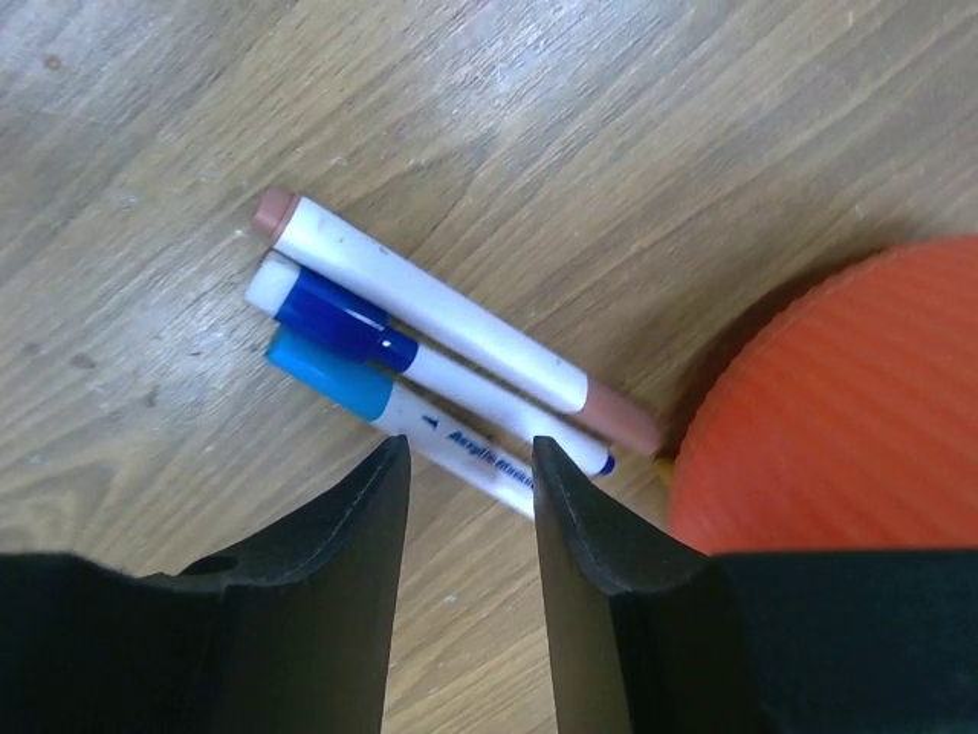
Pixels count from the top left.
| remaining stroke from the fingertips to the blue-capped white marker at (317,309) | 16 mm |
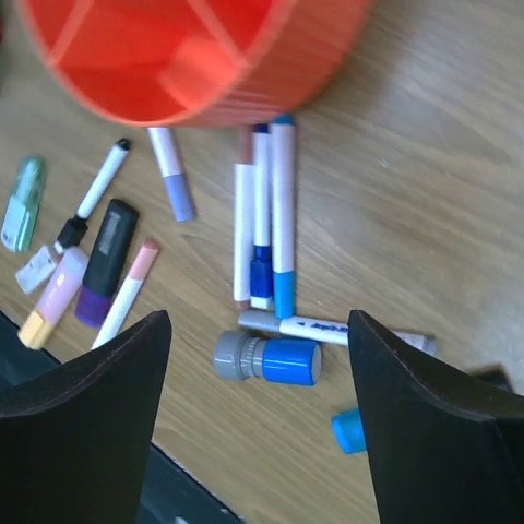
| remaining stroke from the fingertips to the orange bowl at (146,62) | 149 mm |
